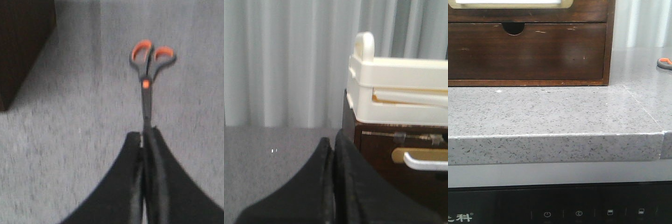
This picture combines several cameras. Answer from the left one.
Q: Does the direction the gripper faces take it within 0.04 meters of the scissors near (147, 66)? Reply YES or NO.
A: NO
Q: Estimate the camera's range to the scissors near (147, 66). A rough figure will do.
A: approximately 0.51 meters
